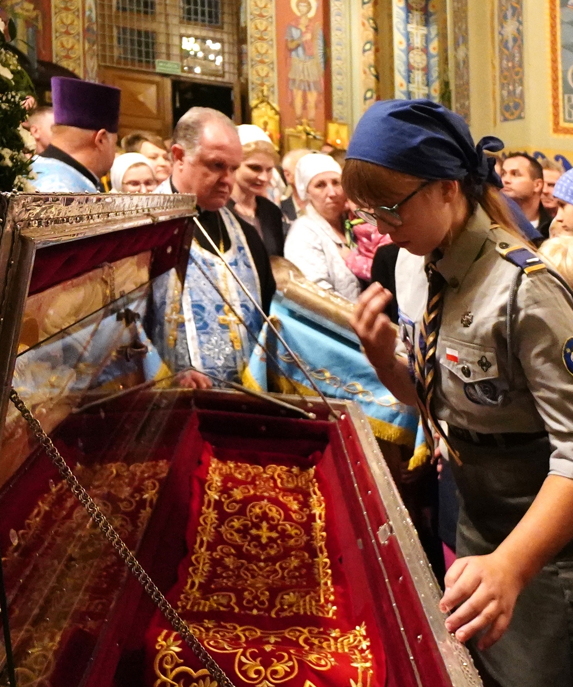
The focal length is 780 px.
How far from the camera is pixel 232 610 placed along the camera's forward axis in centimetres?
152

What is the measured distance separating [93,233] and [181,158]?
1950 mm

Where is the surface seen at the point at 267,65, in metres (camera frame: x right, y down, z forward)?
(-0.26, -3.83, 10.88)

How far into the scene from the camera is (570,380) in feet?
3.88

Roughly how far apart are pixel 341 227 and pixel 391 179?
2.94 meters

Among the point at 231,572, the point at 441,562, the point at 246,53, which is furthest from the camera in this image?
the point at 246,53

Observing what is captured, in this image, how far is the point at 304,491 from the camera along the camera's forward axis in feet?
7.66

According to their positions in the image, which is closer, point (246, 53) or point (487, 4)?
point (487, 4)

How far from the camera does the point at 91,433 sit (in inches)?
65.0

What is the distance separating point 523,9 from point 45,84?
4965mm

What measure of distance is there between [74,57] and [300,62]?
3.07m

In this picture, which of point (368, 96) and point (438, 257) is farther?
point (368, 96)

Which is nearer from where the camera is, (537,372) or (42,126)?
(537,372)

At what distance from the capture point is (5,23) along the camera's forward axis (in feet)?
9.27

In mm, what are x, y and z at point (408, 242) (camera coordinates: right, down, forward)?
(200, -166, 1278)

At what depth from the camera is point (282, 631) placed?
144 cm

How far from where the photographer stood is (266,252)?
3769 millimetres

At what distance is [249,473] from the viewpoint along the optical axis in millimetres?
2435

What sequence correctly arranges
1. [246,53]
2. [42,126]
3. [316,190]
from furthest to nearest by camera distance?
[246,53]
[42,126]
[316,190]

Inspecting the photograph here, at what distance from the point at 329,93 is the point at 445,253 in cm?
1033

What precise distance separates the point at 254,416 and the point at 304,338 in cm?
54

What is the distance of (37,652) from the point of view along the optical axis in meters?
1.03

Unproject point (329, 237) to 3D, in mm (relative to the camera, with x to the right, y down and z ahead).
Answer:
(208, -510, 3768)
